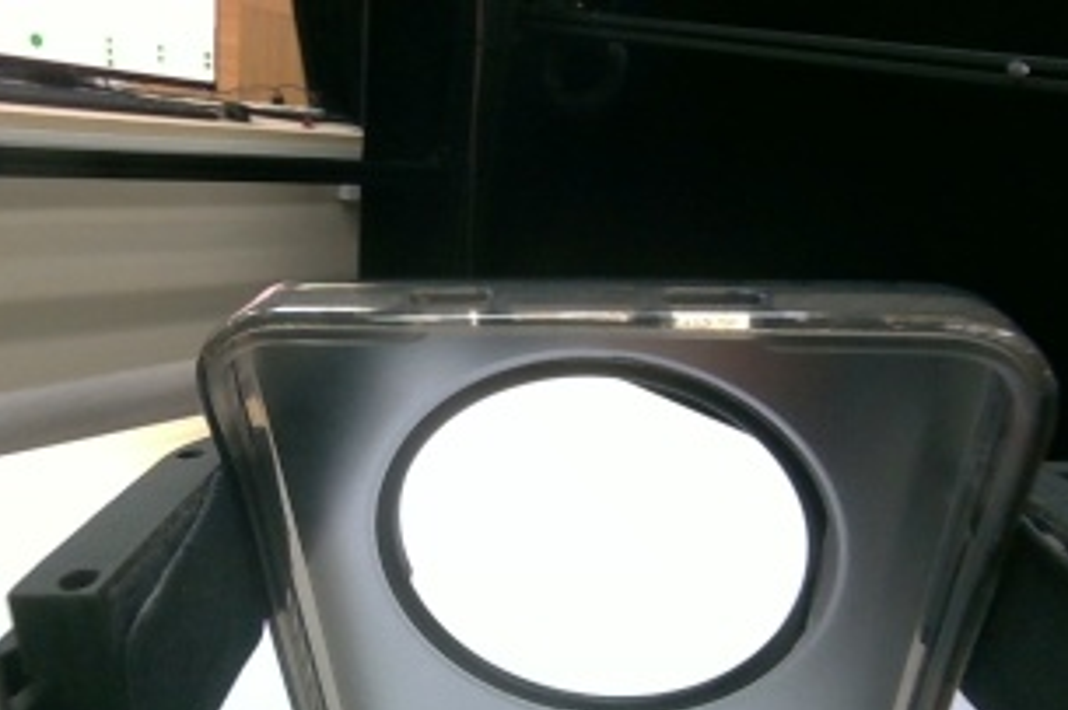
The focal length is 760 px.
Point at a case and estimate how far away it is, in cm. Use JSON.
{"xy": [880, 382], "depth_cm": 6.8}
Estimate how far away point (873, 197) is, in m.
1.199
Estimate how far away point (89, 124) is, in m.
1.281
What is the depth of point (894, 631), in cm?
7.9
